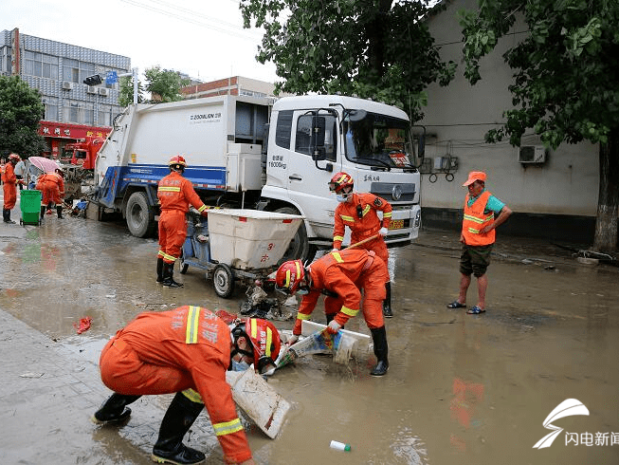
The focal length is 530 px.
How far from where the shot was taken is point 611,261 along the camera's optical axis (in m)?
9.99

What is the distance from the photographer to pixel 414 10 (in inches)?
511

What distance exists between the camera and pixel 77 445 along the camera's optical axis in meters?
2.92

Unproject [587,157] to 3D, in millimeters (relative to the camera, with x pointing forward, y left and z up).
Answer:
(12767, -6510, 1768)

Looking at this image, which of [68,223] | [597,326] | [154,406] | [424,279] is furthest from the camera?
[68,223]

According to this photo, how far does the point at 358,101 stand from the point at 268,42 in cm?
598

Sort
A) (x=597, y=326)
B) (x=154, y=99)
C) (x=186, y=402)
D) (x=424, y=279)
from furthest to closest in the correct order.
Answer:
1. (x=154, y=99)
2. (x=424, y=279)
3. (x=597, y=326)
4. (x=186, y=402)

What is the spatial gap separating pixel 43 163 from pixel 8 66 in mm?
21235

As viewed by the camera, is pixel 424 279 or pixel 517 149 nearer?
pixel 424 279

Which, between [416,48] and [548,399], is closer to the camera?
[548,399]

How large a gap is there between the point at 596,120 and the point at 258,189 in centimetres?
570

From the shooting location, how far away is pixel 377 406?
368 cm

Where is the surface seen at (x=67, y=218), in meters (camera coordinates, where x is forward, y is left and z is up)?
(13.45, 6.17, 0.35)

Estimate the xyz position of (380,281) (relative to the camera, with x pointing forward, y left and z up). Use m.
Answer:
(4.14, -0.55, -0.38)

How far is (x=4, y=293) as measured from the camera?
6026mm

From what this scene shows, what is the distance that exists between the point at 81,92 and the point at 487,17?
3463 cm

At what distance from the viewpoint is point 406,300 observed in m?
6.75

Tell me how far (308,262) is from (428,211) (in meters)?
8.38

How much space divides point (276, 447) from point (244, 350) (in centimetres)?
67

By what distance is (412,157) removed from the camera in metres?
8.22

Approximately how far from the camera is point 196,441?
309 cm

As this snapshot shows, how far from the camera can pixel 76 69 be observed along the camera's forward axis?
37091mm

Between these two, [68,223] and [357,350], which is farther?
[68,223]
